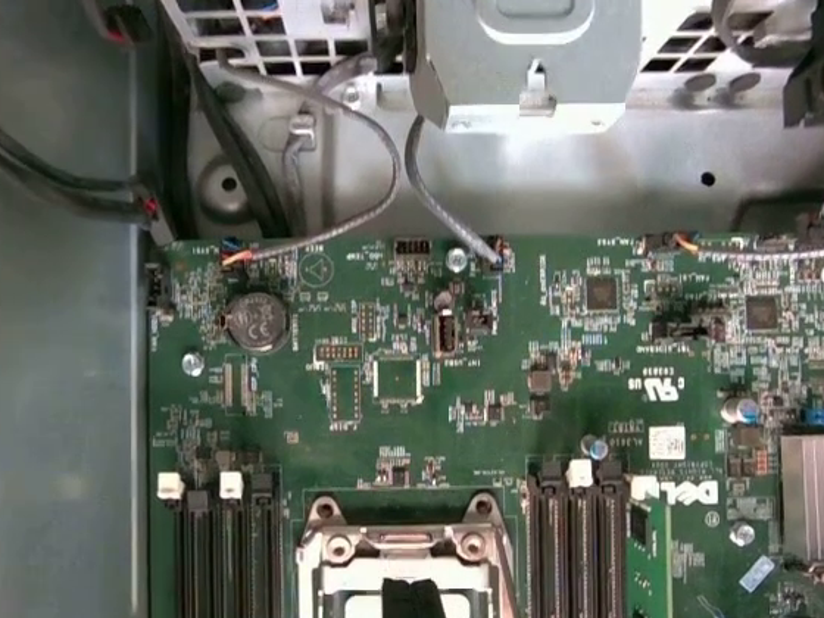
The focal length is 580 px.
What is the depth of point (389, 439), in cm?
20.7
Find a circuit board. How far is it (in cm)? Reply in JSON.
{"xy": [615, 383], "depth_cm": 20.7}
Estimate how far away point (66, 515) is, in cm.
15.7
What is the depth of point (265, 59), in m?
0.203
